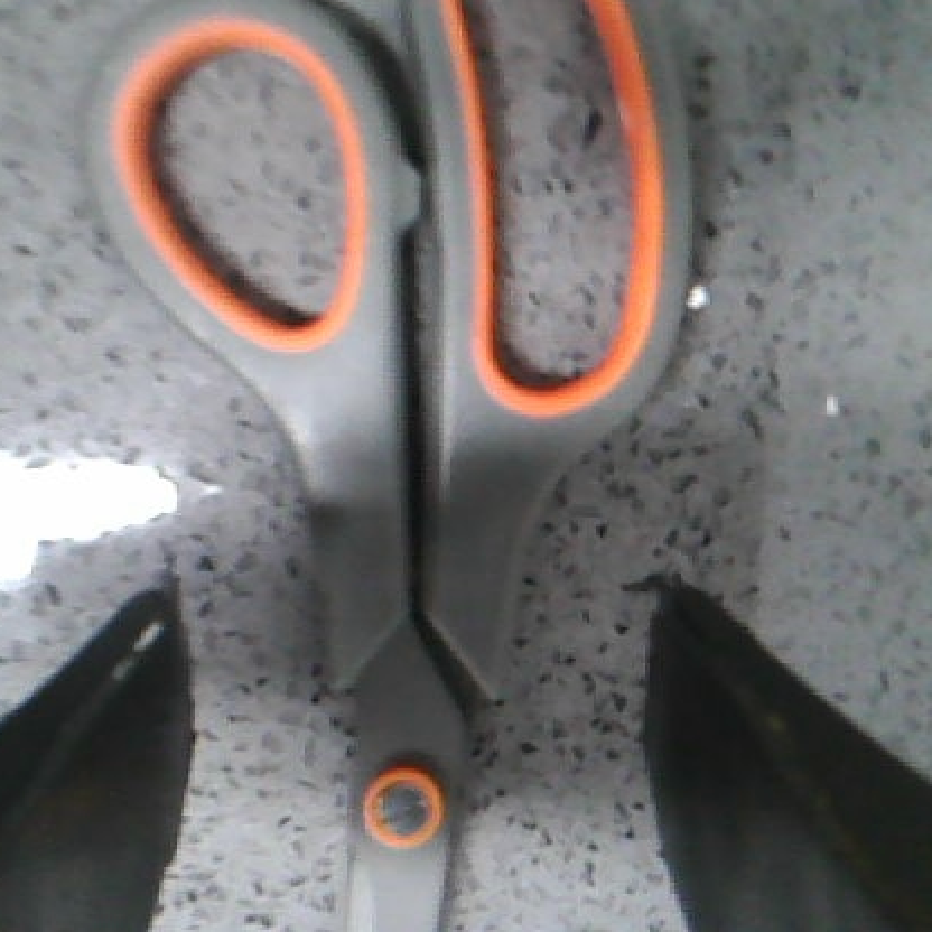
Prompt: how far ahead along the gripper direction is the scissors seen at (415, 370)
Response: Approx. 3.5 cm.

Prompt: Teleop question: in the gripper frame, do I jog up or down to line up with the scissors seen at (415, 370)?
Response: Up.

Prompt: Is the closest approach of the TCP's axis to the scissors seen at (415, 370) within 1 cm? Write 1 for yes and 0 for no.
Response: 0

